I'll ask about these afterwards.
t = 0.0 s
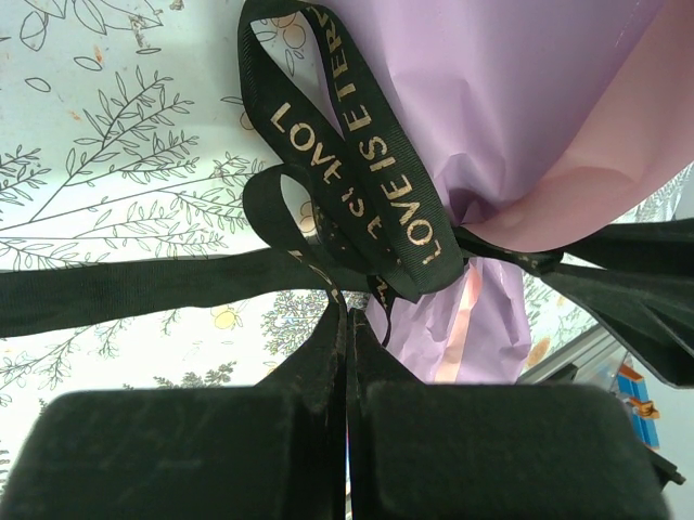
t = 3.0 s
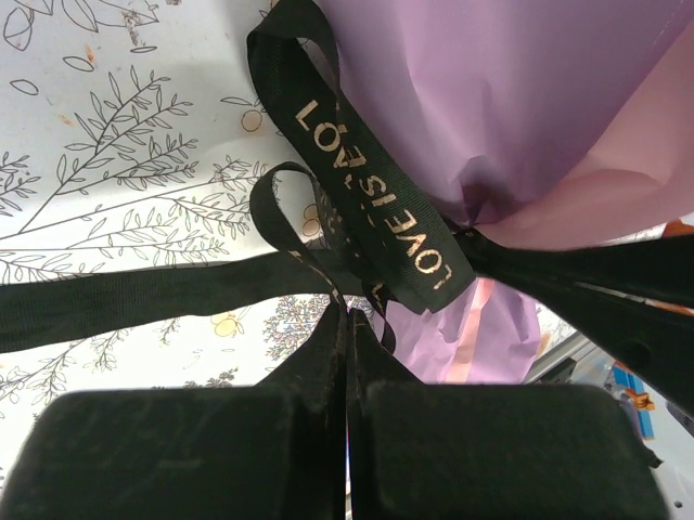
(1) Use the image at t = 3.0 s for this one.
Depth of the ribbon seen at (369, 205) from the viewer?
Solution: 6.3 inches.
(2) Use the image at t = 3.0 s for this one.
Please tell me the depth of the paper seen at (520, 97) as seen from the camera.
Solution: 5.6 inches.
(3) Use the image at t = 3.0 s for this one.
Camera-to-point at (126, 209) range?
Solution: 5.9 inches.
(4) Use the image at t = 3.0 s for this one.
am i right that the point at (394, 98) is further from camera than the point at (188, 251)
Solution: No.
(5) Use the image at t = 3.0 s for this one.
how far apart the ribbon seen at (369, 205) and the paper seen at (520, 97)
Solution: 2.5 inches.
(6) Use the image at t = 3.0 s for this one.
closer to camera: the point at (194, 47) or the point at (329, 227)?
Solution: The point at (194, 47).
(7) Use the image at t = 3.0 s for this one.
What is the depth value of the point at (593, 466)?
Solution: 1.2 inches.
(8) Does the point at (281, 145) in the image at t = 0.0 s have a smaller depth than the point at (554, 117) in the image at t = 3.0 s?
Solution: No.
